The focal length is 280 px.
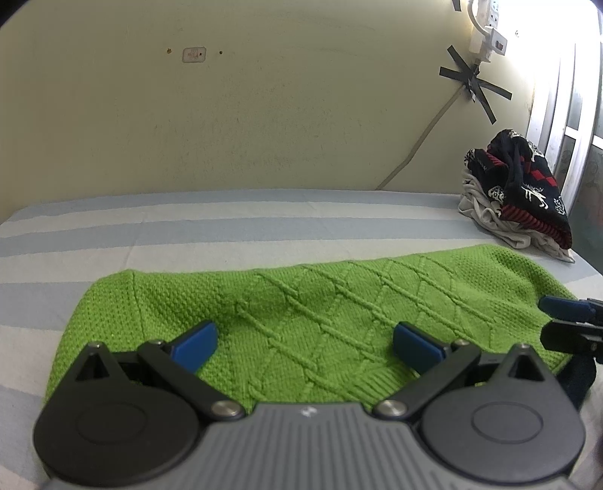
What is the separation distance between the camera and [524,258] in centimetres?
22.4

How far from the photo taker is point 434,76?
0.436 metres

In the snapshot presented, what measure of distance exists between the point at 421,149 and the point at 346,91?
7.96 inches

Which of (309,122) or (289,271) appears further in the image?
(309,122)

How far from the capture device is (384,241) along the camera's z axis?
0.342m

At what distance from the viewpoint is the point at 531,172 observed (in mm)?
380

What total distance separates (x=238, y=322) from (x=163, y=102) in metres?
0.425

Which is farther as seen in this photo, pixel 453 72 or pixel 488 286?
pixel 453 72

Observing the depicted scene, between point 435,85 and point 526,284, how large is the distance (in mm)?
449

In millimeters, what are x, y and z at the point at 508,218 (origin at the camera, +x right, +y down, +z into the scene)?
(315, -62, 355)

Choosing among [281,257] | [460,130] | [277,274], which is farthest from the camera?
[460,130]

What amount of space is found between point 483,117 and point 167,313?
70.9cm

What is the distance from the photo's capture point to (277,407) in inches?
2.43

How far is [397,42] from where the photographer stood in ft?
1.272

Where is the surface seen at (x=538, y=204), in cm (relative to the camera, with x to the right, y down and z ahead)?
(37.8, -8.9, 33.8)

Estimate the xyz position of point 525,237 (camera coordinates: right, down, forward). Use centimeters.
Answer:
(36.0, -3.4, 36.1)

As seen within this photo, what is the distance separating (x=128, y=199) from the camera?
0.401 meters

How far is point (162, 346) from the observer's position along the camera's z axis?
9.1cm

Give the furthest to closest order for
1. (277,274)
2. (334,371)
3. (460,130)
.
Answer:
1. (460,130)
2. (277,274)
3. (334,371)

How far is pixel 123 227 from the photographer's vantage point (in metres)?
0.318

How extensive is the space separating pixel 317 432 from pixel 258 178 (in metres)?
0.486

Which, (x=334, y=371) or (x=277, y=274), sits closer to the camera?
(x=334, y=371)

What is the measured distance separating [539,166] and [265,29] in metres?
0.553
